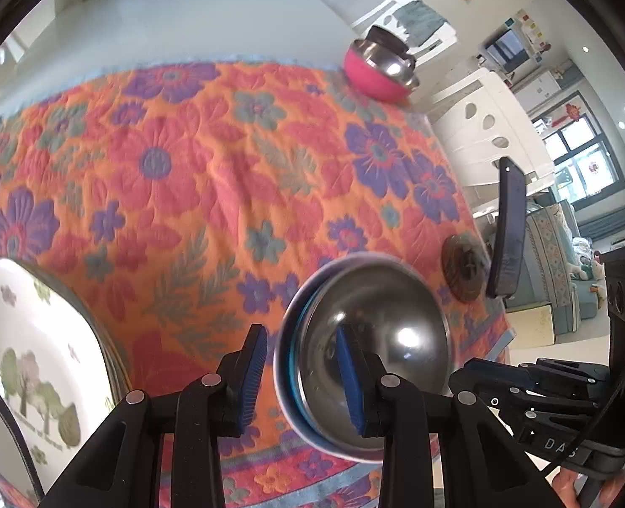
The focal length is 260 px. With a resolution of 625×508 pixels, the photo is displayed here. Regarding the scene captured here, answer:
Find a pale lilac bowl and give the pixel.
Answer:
(280, 363)

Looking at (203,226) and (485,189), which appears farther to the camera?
(485,189)

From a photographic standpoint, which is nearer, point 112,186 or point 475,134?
point 112,186

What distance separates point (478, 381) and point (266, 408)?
0.150 metres

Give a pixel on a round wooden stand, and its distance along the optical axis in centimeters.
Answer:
[462,270], 29.2 centimeters

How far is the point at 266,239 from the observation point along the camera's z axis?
0.674ft

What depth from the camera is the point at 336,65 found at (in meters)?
0.335

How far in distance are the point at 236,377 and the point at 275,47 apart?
43.0 cm

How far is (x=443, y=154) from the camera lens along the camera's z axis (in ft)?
1.210

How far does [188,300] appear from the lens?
16.8cm

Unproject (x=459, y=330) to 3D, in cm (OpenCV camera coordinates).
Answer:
(18.4, 9.2, 27.2)

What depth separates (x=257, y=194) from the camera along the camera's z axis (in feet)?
0.697

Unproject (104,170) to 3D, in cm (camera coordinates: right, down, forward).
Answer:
(-17.9, -7.6, 16.1)

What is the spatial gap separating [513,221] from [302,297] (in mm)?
262

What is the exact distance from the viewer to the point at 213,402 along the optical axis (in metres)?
0.065

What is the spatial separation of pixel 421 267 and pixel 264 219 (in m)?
0.177

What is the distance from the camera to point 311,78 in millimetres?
298

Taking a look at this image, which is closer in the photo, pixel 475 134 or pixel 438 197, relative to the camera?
pixel 438 197

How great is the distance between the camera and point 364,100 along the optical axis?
1.070 ft
